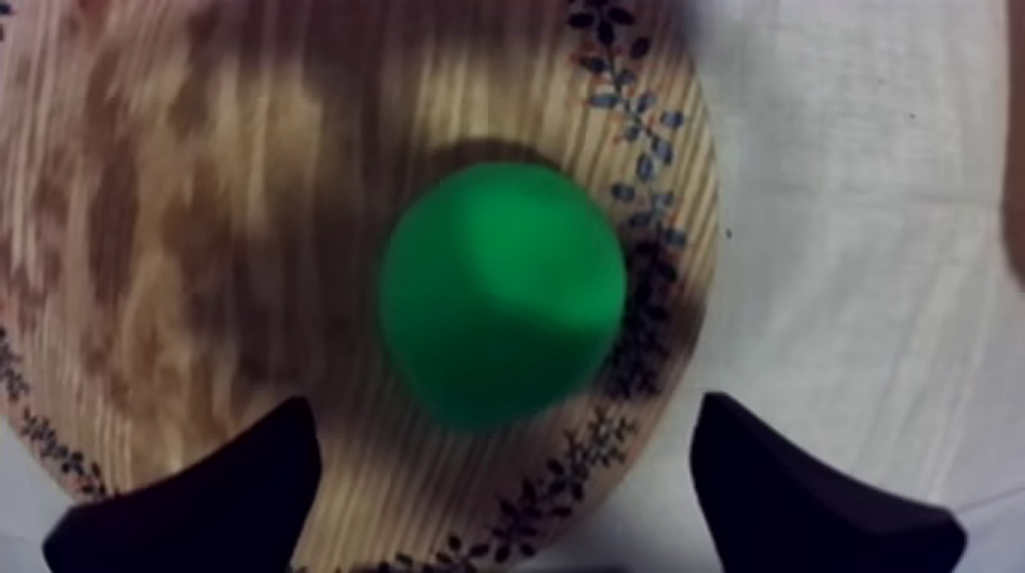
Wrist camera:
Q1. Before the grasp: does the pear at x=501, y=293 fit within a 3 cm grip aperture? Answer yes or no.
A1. no

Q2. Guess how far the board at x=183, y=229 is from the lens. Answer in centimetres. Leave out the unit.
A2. 17.1

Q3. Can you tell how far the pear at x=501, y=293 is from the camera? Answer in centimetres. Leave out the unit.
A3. 12.5

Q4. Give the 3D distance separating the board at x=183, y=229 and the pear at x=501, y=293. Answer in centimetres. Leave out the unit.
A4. 11.9

